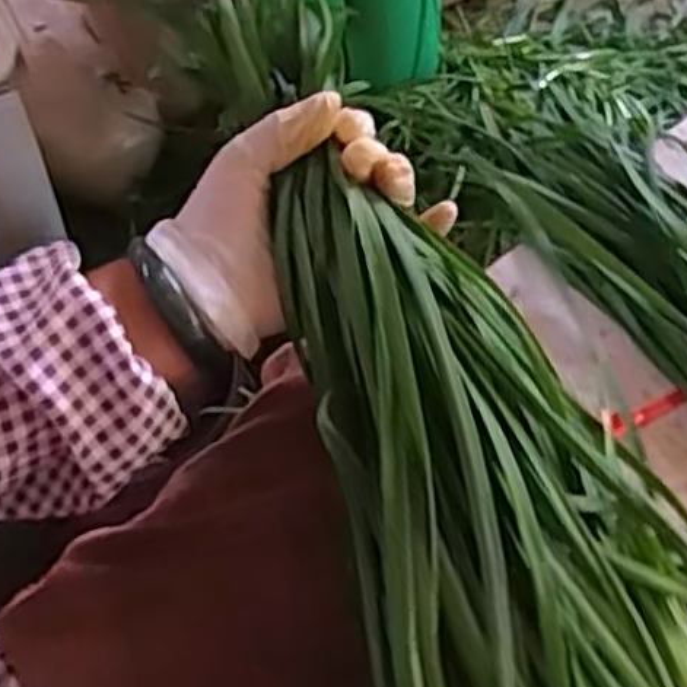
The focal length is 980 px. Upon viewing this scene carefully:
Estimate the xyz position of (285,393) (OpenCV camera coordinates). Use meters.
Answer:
(-0.029, 0.024, 0.504)

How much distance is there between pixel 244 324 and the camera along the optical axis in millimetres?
458

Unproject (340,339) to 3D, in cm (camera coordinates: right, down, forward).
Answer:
(-0.1, -0.3, 44.2)

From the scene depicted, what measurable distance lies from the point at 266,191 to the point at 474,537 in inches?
7.10

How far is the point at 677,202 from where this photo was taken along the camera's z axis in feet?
2.423

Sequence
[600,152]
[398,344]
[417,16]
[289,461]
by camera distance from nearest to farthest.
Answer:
[398,344] → [289,461] → [600,152] → [417,16]

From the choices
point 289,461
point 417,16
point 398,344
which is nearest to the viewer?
point 398,344

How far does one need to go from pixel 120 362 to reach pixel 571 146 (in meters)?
0.475

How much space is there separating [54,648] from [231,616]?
8.2 centimetres

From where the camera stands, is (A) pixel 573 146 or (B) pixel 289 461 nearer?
(B) pixel 289 461

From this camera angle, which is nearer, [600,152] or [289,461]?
[289,461]

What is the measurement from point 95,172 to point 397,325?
0.722 m

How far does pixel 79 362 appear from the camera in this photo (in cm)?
42.1

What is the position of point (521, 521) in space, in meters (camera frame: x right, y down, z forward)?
(0.076, 0.074, 0.427)

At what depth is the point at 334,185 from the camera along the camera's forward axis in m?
0.442

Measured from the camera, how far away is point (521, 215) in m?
0.742

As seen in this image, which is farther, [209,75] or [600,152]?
[600,152]

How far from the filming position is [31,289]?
43.1 centimetres

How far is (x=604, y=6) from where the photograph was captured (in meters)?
1.246

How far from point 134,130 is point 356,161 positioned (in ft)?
2.192

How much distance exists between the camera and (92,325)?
1.378ft

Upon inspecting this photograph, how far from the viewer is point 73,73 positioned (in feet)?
3.483

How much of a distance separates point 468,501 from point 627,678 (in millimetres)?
102
